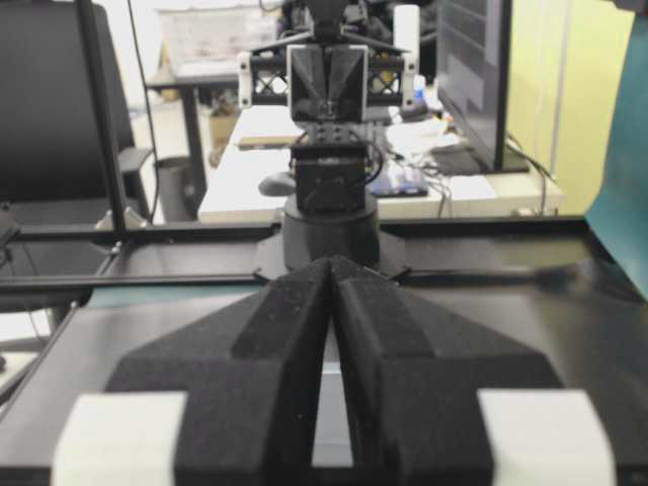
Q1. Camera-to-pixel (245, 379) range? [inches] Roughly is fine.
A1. 3 inches

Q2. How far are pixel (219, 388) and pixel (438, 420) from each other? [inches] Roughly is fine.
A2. 1 inch

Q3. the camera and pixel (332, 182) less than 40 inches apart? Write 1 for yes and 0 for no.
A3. 1

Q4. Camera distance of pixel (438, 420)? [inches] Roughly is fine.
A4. 3 inches

